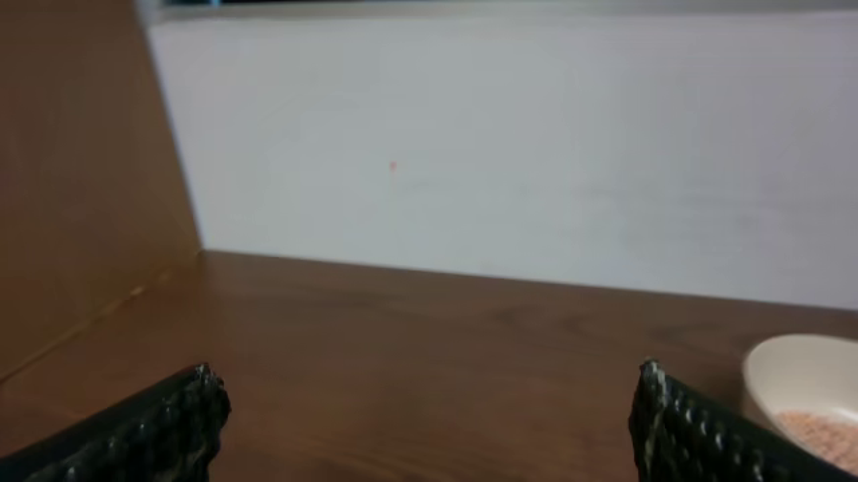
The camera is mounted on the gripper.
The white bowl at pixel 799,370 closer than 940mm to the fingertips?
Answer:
Yep
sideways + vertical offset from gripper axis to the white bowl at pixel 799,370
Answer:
318mm right, 193mm down
